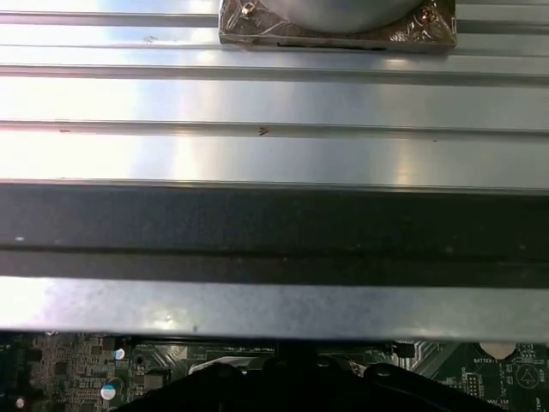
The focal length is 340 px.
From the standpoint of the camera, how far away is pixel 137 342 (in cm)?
18.5

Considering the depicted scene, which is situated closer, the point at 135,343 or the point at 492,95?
the point at 135,343

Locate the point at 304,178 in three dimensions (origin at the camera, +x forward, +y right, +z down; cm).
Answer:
(22.8, 2.2, -2.1)

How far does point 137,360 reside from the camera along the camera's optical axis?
0.602 feet

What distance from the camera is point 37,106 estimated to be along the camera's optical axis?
22.8 cm

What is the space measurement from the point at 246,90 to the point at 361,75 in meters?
0.080

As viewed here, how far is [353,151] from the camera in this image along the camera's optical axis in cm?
23.1

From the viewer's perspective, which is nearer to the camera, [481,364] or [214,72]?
[481,364]

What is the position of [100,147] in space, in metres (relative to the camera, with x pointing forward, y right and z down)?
(0.228, -0.116, -0.042)

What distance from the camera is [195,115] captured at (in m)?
0.230

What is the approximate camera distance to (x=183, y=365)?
183 millimetres

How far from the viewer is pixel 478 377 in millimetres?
182

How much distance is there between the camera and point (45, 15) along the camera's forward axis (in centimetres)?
23.5

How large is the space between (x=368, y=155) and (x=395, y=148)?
0.062 feet

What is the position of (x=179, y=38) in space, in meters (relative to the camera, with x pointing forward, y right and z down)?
(0.234, -0.064, -0.119)

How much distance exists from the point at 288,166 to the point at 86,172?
13.5cm

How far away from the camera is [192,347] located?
0.604ft

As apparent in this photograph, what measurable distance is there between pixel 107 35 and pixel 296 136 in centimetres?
14.9

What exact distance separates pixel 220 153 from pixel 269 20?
0.310 ft

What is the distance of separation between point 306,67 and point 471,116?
11.6cm

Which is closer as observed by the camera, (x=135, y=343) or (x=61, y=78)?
(x=135, y=343)
